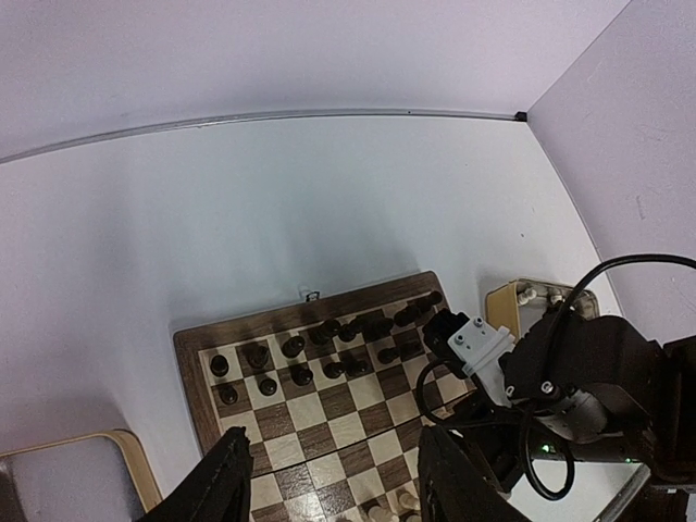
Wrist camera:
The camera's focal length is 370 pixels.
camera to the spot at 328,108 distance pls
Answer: Looks like 52.7 centimeters.
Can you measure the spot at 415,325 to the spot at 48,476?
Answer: They're about 40.8 centimeters apart.
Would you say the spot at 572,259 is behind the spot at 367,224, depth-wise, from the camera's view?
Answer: yes
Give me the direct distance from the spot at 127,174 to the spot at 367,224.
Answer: They're about 29.4 centimeters apart.
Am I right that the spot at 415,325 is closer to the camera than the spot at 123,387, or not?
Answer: no
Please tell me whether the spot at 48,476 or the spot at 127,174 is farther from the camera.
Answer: The spot at 127,174.
